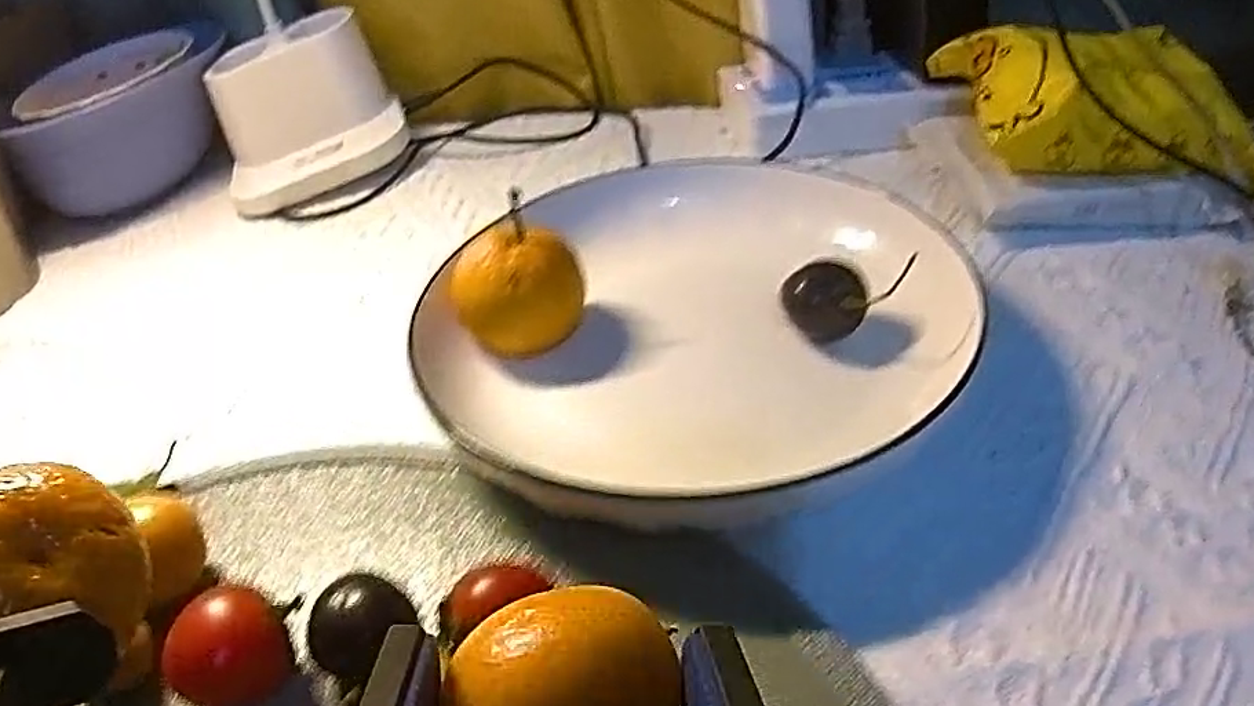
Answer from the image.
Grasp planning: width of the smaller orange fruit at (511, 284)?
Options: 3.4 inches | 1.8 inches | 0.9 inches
1.8 inches

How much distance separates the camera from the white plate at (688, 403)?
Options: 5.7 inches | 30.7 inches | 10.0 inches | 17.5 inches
10.0 inches

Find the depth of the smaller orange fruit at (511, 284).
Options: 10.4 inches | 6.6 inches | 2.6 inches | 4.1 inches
10.4 inches

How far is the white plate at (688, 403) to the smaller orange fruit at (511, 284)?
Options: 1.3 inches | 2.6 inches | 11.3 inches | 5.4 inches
2.6 inches

